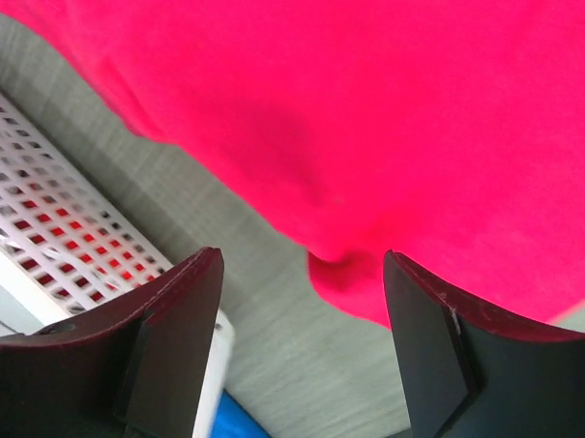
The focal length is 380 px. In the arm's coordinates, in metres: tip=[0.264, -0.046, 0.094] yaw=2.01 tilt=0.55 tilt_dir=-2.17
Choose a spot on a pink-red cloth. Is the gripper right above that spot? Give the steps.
Pink-red cloth: at (426, 116)
Where the gripper would land: (340, 192)
Offset right in the picture ≈ 0.041 m
Offset up in the picture ≈ 0.043 m
Picture right, in the arm's axes = (cos(yaw), sin(yaw)) = (cos(2.01), sin(2.01)) = (-0.425, 0.905)
Picture up, in the arm's axes = (-sin(yaw), cos(yaw)) = (-0.905, -0.425)
Move = offset right × picture right + offset up × picture up = 0.041 × (-0.425, 0.905) + 0.043 × (-0.905, -0.425) = (-0.056, 0.019) m
Goal = tip + move = (0.264, -0.046) + (-0.056, 0.019) = (0.208, -0.027) m
Distance to move = √((-0.056)² + 0.019²) = 0.059 m
Lined up (within 0.02 m)? 0.059 ≥ 0.02, so no
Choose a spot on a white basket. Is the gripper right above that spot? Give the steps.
White basket: at (72, 254)
Where the gripper would land: (340, 192)
Offset right in the picture ≈ -0.132 m
Offset up in the picture ≈ -0.029 m
Picture right, in the arm's axes = (cos(yaw), sin(yaw)) = (cos(2.01), sin(2.01)) = (-0.425, 0.905)
Picture up, in the arm's axes = (-sin(yaw), cos(yaw)) = (-0.905, -0.425)
Move = offset right × picture right + offset up × picture up = -0.132 × (-0.425, 0.905) + (-0.029) × (-0.905, -0.425) = (0.082, -0.107) m
Goal = tip + move = (0.264, -0.046) + (0.082, -0.107) = (0.346, -0.153) m
Distance to move = √(0.082² + (-0.107)²) = 0.135 m
Lined up (within 0.02 m)? 0.135 ≥ 0.02, so no
